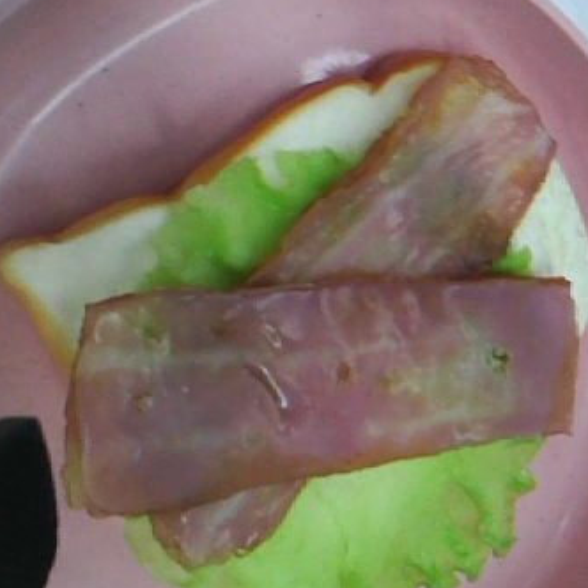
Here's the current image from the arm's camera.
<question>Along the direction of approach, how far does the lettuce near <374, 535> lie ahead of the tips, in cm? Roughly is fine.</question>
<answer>7</answer>
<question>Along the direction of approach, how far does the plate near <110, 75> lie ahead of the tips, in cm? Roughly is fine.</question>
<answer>9</answer>
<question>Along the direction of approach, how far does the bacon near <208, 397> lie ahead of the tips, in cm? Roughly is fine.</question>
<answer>5</answer>
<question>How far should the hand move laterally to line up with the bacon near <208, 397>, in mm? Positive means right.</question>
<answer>-39</answer>
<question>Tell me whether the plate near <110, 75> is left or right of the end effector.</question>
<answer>left</answer>
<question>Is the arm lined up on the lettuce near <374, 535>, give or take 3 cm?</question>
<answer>no</answer>
